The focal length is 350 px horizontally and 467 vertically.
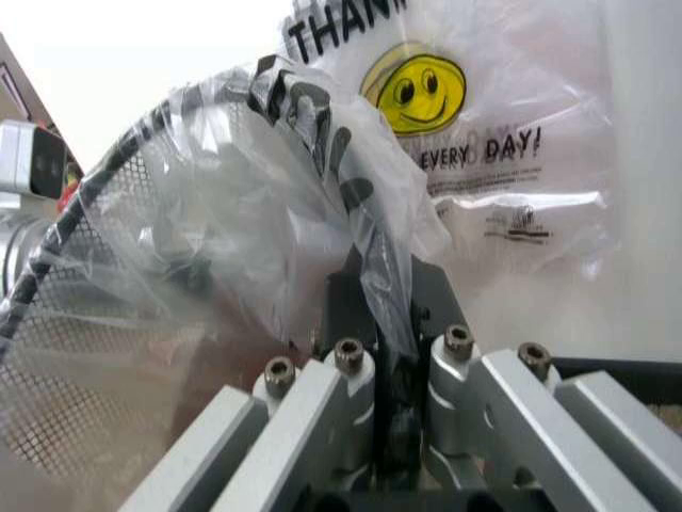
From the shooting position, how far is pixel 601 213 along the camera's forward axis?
11.57 inches

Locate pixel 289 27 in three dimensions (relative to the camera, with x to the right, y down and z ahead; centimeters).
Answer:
(-5.0, -17.9, 35.5)

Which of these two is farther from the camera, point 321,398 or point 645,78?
point 645,78

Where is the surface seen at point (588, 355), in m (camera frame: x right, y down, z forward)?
(0.320, 0.093, 0.437)

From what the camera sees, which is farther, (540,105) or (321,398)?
(540,105)

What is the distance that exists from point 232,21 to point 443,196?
320 millimetres

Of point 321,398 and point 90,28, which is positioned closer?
point 321,398

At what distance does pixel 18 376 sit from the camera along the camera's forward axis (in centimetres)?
17.8

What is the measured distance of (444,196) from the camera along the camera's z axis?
1.307 ft

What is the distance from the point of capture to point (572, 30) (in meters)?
0.260

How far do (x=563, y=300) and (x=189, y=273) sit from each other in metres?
0.426

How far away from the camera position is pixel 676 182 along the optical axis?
320 mm

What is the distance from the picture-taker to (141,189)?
178 mm

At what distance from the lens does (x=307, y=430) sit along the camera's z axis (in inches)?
2.58

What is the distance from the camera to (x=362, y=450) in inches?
3.54

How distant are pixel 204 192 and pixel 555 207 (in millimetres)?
303

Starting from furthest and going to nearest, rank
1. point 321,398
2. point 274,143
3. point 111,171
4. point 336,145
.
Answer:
point 111,171
point 274,143
point 336,145
point 321,398

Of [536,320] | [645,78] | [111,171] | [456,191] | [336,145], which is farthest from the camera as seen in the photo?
[536,320]

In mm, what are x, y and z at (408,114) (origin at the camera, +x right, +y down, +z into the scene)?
(79, -120, 384)

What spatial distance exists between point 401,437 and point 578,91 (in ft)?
0.936

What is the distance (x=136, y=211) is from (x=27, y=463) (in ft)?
0.367

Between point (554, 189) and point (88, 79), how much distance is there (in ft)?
2.470

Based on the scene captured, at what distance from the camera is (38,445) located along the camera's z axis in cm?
17.9
